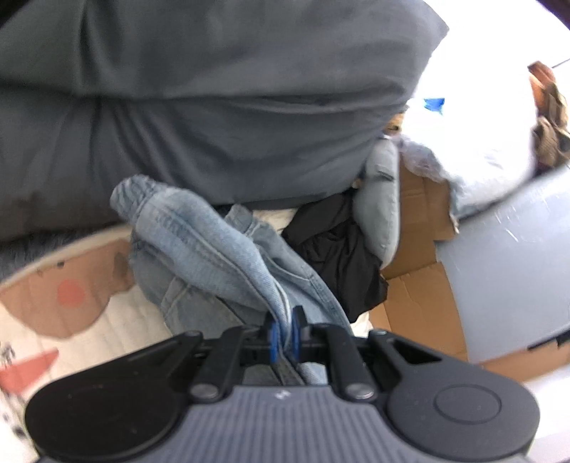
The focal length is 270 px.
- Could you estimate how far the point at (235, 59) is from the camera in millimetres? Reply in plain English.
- The distance from the camera to the point at (235, 59) is 184 mm.
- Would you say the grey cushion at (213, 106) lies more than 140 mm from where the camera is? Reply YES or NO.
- YES
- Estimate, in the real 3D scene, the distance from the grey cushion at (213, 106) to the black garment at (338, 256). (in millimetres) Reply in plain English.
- The grey cushion at (213, 106) and the black garment at (338, 256) sit about 342 mm from each other.
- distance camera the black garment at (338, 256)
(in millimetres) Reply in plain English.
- The distance from the camera to the black garment at (338, 256) comes out to 478 mm.
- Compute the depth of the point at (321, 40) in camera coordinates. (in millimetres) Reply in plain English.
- The point at (321, 40) has a depth from the camera of 199 mm.
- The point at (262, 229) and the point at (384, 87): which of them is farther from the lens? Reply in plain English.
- Of the point at (262, 229) and the point at (384, 87), the more distant from the viewpoint is the point at (262, 229).
